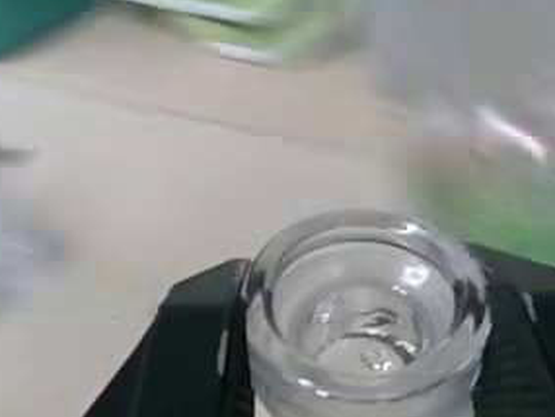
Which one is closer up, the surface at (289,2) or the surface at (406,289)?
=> the surface at (406,289)
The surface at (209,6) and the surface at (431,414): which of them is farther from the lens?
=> the surface at (209,6)
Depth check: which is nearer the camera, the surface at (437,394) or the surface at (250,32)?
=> the surface at (437,394)
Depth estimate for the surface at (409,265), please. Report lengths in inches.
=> 3.7 inches
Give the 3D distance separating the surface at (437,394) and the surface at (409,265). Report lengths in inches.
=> 0.8 inches
